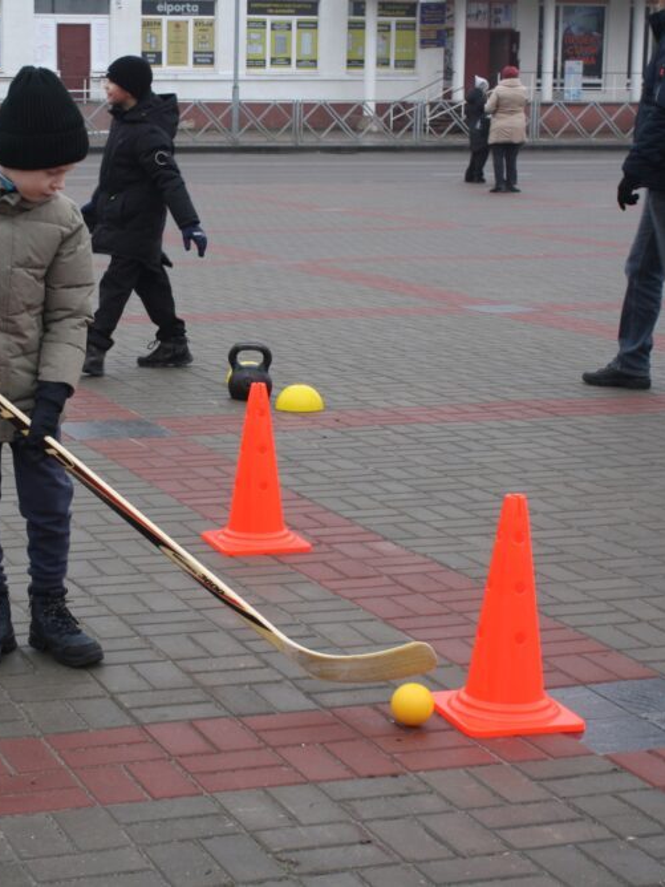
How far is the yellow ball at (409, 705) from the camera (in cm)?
439.8
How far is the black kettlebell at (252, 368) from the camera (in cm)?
885.2
